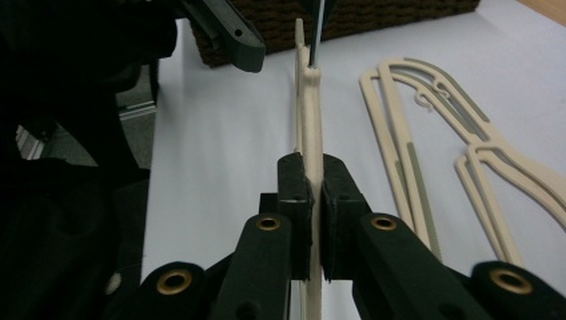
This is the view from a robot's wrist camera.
Roughly how far is the spot at (390, 59) from the spot at (63, 247) in the actual scene? about 15.6 in
Okay, how far behind the spot at (409, 252) does the spot at (390, 59) sit? about 10.9 in
Tell me: the spot at (20, 206) or the spot at (311, 303), which is nearer the camera? the spot at (311, 303)
What distance separates the spot at (178, 88) from the camera? about 14.3 in
Quick check: how far is the spot at (409, 252) from the spot at (178, 88)? about 14.0 in
I'd like the distance from the camera to the spot at (63, 247). about 10.8 in
Taking depth into account, what's the distance between the spot at (535, 94) and the spot at (311, 303)? about 12.9 in
Distance of the spot at (535, 94) from the lens? about 11.2 in
